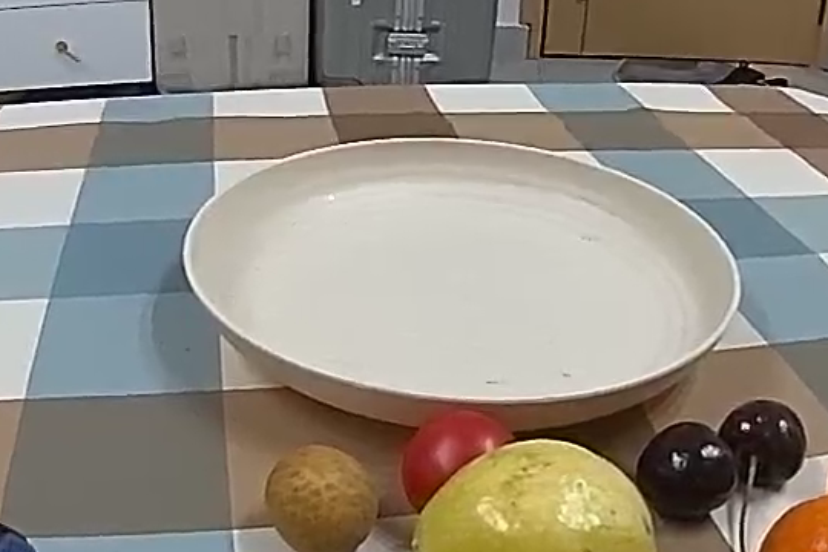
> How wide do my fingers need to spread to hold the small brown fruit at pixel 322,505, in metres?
0.034 meters
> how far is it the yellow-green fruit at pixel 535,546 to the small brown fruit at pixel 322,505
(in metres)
0.070 meters
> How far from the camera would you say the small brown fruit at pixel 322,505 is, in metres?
0.263 meters
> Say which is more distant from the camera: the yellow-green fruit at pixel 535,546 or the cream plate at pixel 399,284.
the cream plate
